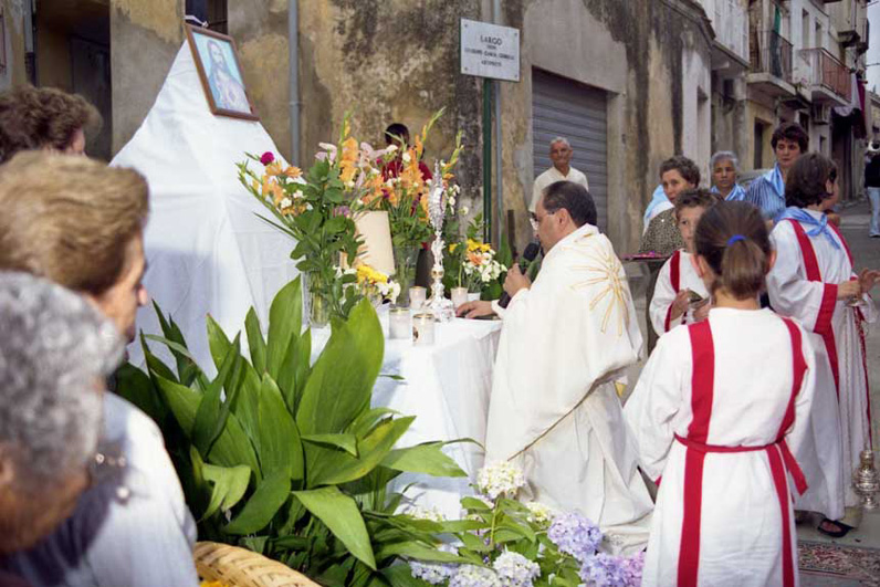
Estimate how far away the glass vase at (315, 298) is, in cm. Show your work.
Edge pixels: (308, 274), (315, 328)
Physical size ≈ 19.1 cm
Size in pixels = √((315 − 308)² + (328 − 274)²) = 54 px
Focal length ≈ 980 px
Depth = focal length × physical size ÷ size in pixels = 980 × 19.1 ÷ 54 = 346.6 cm
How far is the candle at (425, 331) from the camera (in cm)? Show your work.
Edge pixels: (424, 312), (424, 345)
Physical size ≈ 11.0 cm
Size in pixels = 345 − 312 = 33 px
Depth = focal length × physical size ÷ size in pixels = 980 × 11.0 ÷ 33 = 326.7 cm
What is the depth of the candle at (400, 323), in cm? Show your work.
Edge pixels: (400, 307), (400, 339)
Physical size ≈ 11.5 cm
Size in pixels = 339 − 307 = 32 px
Depth = focal length × physical size ÷ size in pixels = 980 × 11.5 ÷ 32 = 352.2 cm
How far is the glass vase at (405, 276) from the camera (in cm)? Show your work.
Edge pixels: (407, 245), (399, 306)
Physical size ≈ 24.2 cm
Size in pixels = √((407 − 399)² + (306 − 245)²) = 62 px
Depth = focal length × physical size ÷ size in pixels = 980 × 24.2 ÷ 62 = 382.5 cm
